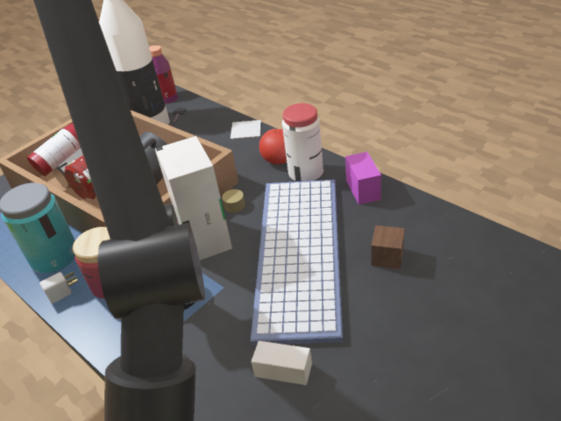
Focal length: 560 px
The distance between the camera and the box at (281, 362) comes out to 73.6cm.
The box at (281, 362) lies at a distance from the jar at (302, 142) of about 42.2cm.
The Euclidean distance from the bottle at (54, 151) to the spot at (178, 318) measures 78.5cm.
The range from the camera to the spot at (330, 324) is 79.8cm.
The bottle at (54, 151) sits 107.7cm from the camera.
